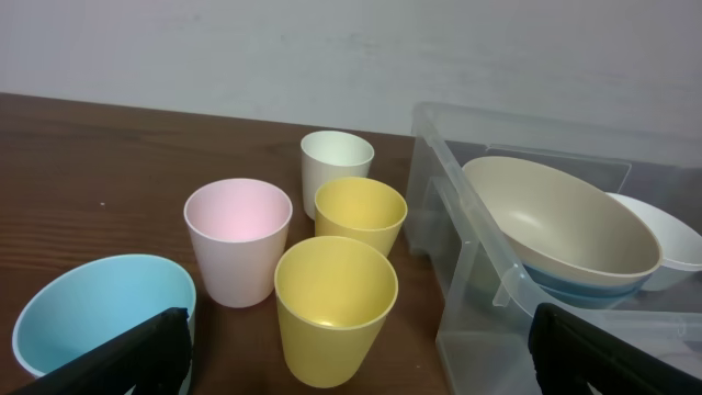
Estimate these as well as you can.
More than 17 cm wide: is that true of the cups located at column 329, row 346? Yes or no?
No
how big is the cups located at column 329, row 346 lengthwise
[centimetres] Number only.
9.8
